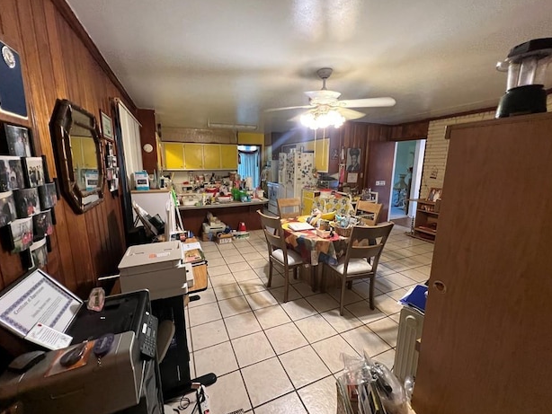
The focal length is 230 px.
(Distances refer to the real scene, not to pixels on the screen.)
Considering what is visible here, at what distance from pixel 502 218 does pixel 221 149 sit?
5.69 m

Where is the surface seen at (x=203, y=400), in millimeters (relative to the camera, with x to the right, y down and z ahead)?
(-443, 1182, 1393)

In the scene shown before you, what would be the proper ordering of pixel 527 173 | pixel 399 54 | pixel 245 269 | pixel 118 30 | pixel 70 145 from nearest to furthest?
pixel 527 173 → pixel 70 145 → pixel 118 30 → pixel 399 54 → pixel 245 269

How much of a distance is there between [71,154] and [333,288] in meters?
2.68

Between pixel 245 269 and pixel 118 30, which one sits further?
pixel 245 269

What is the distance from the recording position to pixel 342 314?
2.27 metres

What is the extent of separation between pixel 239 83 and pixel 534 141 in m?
2.42

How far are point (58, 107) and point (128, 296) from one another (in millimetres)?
1021

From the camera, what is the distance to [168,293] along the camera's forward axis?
1.34m

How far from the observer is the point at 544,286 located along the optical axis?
0.69 metres

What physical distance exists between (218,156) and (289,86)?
3.61 m

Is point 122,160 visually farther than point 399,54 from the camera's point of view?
Yes

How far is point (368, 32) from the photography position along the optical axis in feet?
4.97

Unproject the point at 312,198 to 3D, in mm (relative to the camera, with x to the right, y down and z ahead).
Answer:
(741, -167, 4736)

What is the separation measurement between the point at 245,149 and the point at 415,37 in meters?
5.68

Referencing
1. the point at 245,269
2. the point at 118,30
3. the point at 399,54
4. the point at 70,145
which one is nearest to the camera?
the point at 70,145

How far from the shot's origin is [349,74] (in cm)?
223

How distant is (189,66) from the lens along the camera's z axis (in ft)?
6.67

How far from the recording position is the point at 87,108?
5.29ft

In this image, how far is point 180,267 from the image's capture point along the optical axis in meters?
1.33

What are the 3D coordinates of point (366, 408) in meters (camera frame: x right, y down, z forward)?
(0.38, 0.86, 0.99)

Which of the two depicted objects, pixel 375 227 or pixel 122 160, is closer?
pixel 375 227

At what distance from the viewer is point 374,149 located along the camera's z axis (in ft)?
17.1
